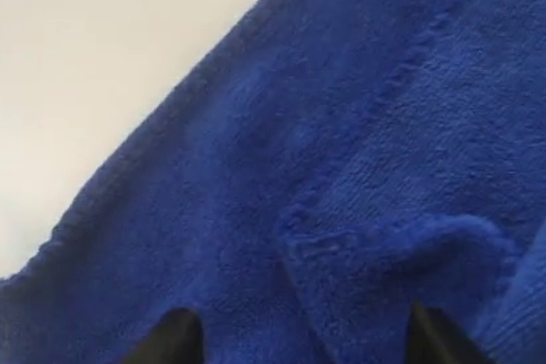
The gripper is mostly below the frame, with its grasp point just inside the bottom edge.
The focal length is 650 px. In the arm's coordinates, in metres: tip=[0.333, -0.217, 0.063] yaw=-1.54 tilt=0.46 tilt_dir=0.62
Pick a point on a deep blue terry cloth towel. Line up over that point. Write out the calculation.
Deep blue terry cloth towel: pixel (458, 118)
Spot straight below the gripper: (348, 311)
Error right in the picture ≈ 0.026 m
Error up in the picture ≈ 0.048 m
Picture right, in the arm's axes = (cos(yaw), sin(yaw)) = (cos(-1.54), sin(-1.54)) = (0.031, -1.000)
Picture up, in the arm's axes = (-sin(yaw), cos(yaw)) = (1.000, 0.031)
Move = error right * picture right + error up * picture up = 0.026 * (0.031, -1.000) + 0.048 * (1.000, 0.031) = (0.049, -0.025) m
Goal = tip + move = (0.333, -0.217) + (0.049, -0.025) = (0.382, -0.242) m
Distance to move = sqrt(0.049^2 + (-0.025)^2) = 0.055 m
Lined up already (within 0.02 m)? 0.055 >= 0.02, so no
